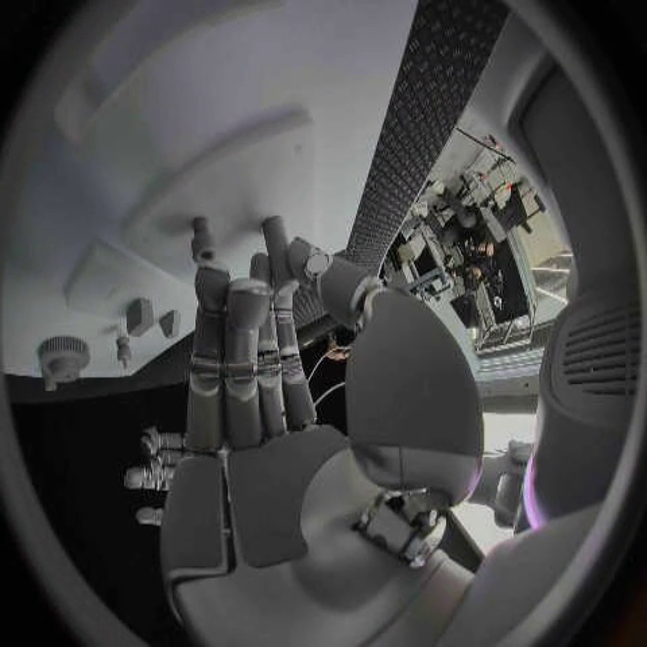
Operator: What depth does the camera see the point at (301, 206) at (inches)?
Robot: about 5.0 in
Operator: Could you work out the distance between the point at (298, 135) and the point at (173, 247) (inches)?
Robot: about 3.6 in
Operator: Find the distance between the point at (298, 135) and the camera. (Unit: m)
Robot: about 0.075 m
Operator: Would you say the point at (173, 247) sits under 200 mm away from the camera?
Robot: yes
